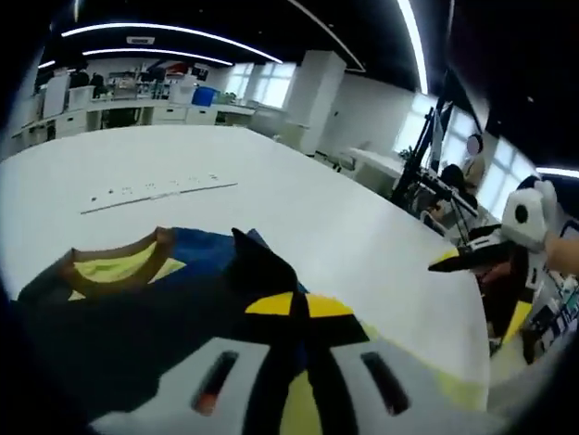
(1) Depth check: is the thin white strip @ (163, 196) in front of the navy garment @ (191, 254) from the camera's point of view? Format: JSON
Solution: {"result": false}
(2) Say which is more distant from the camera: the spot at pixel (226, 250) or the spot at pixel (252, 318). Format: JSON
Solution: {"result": "spot at pixel (226, 250)"}
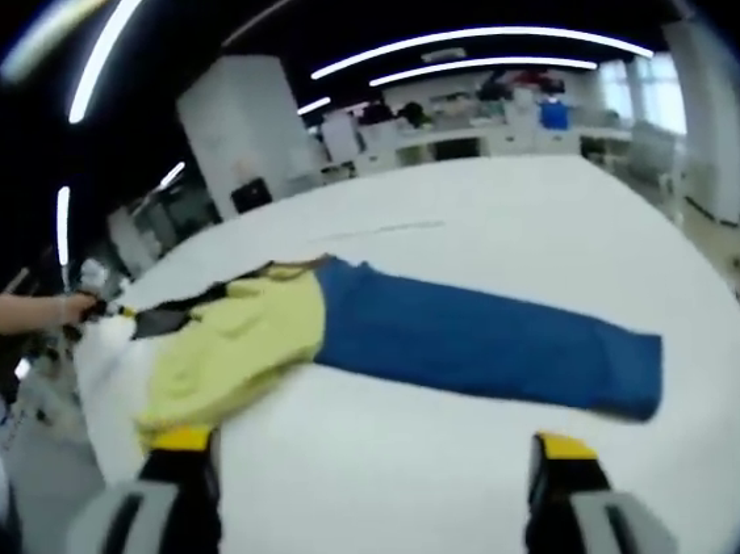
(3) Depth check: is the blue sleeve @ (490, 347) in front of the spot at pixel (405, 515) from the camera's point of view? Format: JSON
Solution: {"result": false}
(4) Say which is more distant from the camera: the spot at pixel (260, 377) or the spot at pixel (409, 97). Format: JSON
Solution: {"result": "spot at pixel (409, 97)"}
